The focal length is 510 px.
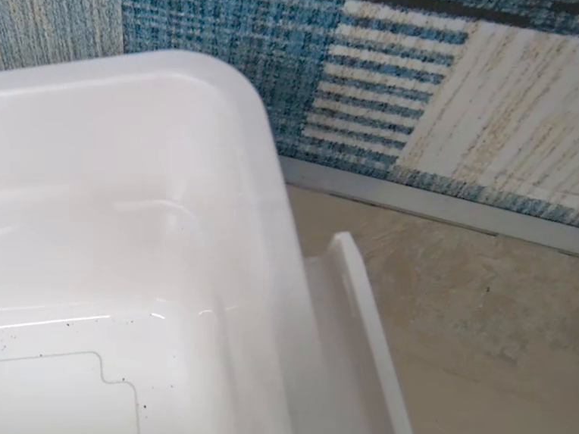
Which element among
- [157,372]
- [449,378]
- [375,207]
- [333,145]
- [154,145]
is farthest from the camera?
[333,145]

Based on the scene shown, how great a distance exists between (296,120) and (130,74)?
23.2cm

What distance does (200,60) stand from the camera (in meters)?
0.195

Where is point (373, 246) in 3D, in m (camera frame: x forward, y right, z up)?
(0.380, 0.050, -0.020)

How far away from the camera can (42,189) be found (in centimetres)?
21.4

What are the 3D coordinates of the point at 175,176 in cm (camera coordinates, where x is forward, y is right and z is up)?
(22.8, -5.0, 1.7)

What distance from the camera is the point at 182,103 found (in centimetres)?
19.9

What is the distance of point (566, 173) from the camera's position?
413mm

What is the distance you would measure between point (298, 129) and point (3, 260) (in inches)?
9.54

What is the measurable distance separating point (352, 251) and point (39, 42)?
323 mm

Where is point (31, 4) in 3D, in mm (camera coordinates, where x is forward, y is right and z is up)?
(358, -187, 149)

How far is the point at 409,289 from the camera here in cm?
36.8

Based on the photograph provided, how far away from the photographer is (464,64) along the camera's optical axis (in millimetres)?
364

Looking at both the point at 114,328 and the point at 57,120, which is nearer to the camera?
the point at 57,120

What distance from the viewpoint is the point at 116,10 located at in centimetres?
35.8

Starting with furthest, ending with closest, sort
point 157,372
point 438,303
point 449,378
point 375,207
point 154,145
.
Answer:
point 375,207
point 438,303
point 449,378
point 157,372
point 154,145

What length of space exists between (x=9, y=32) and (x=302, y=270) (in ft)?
1.132

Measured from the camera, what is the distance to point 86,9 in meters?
0.357

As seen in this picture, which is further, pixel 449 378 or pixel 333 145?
pixel 333 145

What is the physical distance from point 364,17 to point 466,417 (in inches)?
8.82

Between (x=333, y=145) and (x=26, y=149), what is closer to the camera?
(x=26, y=149)

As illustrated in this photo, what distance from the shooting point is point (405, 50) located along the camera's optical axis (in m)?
0.361

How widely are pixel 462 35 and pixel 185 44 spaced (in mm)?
164
